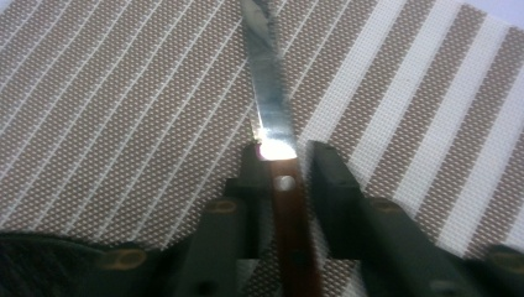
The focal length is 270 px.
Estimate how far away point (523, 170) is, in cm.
11.0
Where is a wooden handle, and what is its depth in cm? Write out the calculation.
Pixel: (295, 250)
Edges: (276, 231), (308, 226)
Size in the image = sqrt((308 - 276)^2 + (231 - 226)^2) = 32 px
True size ≈ 1.0 cm
Depth = focal length * true size / size in the image = 270 * 1.0 / 32 = 8.4 cm
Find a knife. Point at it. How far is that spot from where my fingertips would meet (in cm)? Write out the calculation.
Where the fingertips would meet: pixel (282, 168), depth ≈ 11.2 cm
Knife: pixel (272, 126), depth ≈ 9.4 cm
Ahead = object depth - fingertip depth = 9.4 - 11.2 = -1.8 cm
Right of the fingertips ≈ -0.5 cm
Down from the fingertips ≈ -1.6 cm
Straight-line distance = sqrt(ahead^2 + right^2 + down^2) = sqrt((-1.8)^2 + (-0.5)^2 + (-1.6)^2) = 2.5 cm
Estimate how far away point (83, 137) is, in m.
0.116
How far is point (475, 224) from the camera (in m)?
0.107
